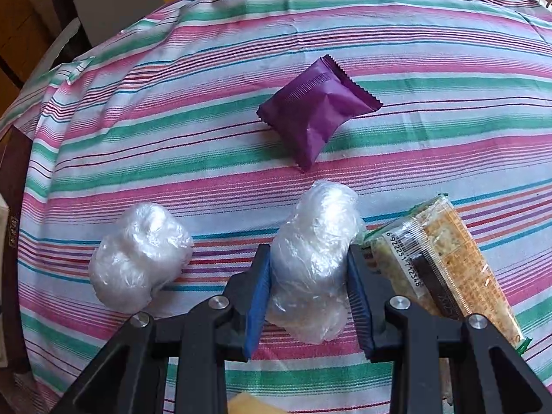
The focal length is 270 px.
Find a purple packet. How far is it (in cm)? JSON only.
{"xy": [322, 97], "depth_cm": 14.6}
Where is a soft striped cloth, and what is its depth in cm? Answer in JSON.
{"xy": [505, 113], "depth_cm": 16.7}
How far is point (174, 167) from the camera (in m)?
0.171
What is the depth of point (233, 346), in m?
0.062
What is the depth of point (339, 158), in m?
0.163
